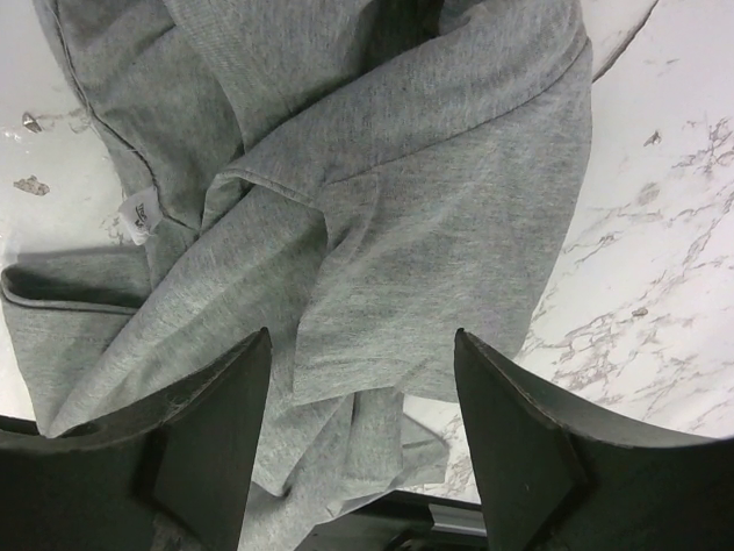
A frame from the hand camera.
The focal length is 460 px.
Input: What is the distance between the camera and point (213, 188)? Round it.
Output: 0.16 m
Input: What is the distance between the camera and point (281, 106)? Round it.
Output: 0.15 m
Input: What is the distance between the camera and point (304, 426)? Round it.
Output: 0.19 m
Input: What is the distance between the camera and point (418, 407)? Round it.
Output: 0.31 m
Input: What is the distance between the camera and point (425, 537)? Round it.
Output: 0.43 m
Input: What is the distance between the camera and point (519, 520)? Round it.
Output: 0.09 m
